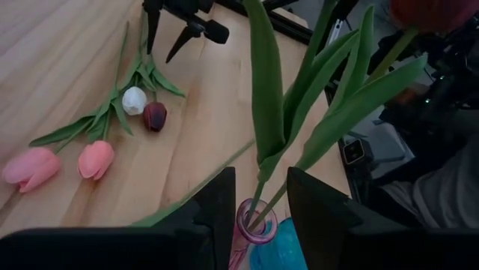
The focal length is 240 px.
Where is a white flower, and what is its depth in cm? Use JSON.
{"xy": [133, 101], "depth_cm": 34.7}
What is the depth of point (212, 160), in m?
0.377
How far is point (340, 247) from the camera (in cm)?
6.2
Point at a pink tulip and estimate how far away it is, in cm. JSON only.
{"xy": [32, 168], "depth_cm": 25.4}
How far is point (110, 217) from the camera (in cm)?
27.6
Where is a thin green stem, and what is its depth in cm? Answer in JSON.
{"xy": [67, 141], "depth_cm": 30.4}
